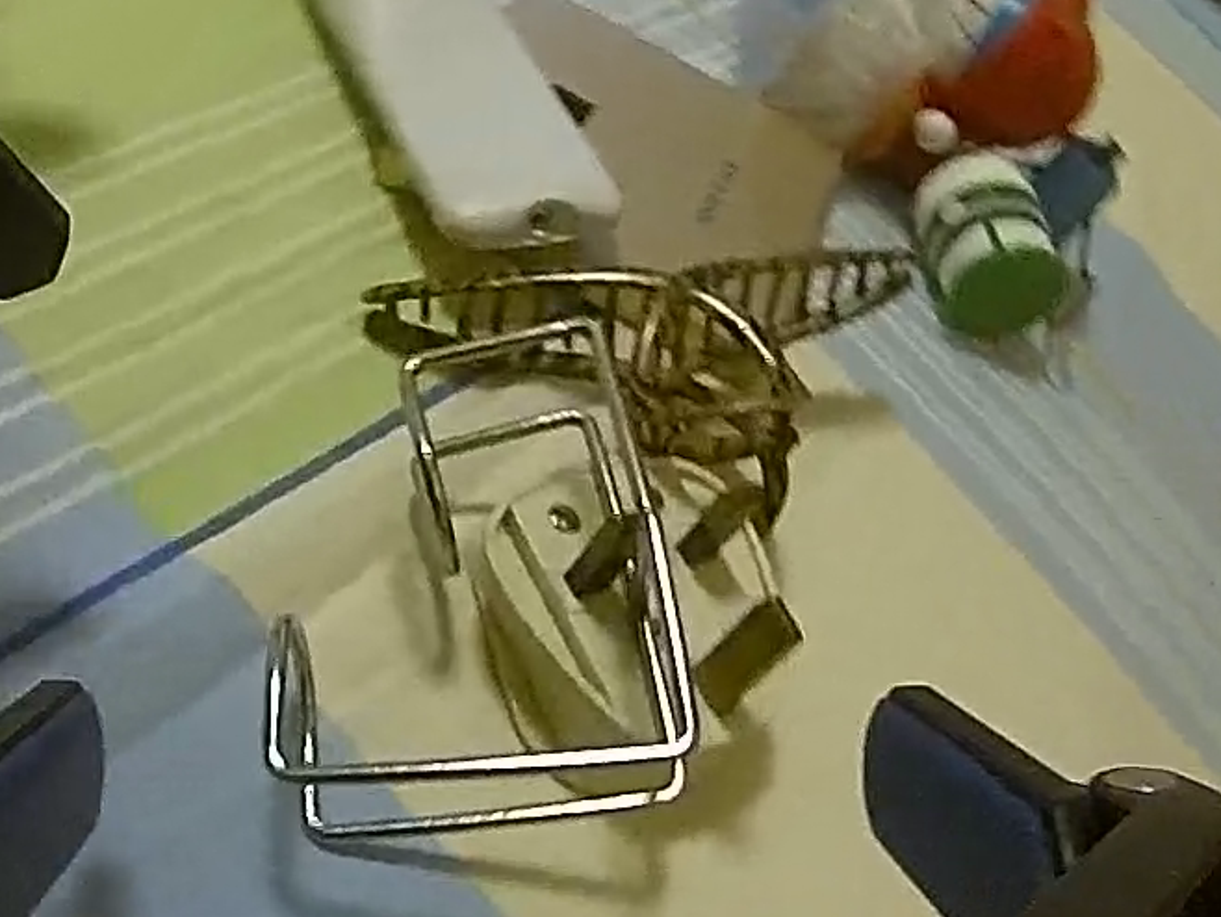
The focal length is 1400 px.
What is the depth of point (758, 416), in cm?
22.9
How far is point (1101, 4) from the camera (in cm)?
49.0
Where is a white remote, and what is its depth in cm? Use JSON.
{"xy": [449, 78], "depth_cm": 26.6}
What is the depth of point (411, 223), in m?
0.262
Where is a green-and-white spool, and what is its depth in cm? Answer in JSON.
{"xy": [986, 247], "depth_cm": 29.3}
